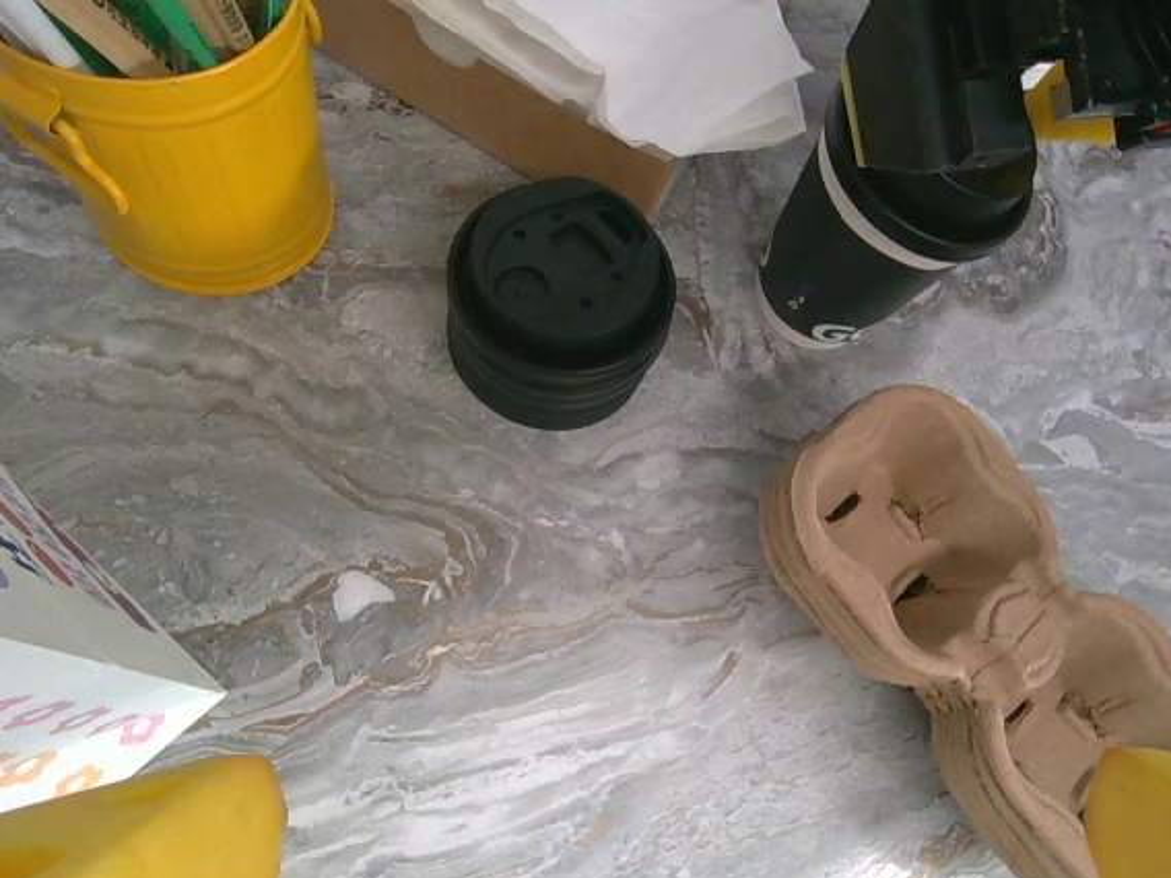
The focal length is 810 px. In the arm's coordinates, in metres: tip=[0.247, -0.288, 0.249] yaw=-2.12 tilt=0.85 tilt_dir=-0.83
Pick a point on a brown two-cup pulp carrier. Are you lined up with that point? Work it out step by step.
Brown two-cup pulp carrier: at (904, 526)
Where the gripper would land if lowered vertically: (495, 799)
Error right in the picture ≈ 0.164 m
Error up in the picture ≈ 0.112 m
Picture right, in the arm's axes = (cos(yaw), sin(yaw)) = (cos(-2.12), sin(-2.12)) = (-0.522, -0.853)
Picture up, in the arm's axes = (-sin(yaw), cos(yaw)) = (0.853, -0.522)
Move = error right × picture right + error up × picture up = 0.164 × (-0.522, -0.853) + 0.112 × (0.853, -0.522) = (0.010, -0.198) m
Target = tip + move = (0.247, -0.288) + (0.010, -0.198) = (0.257, -0.486) m
Distance to move = √(0.010² + (-0.198)²) = 0.198 m
Lined up (within 0.02 m)? 0.198 ≥ 0.02, so no
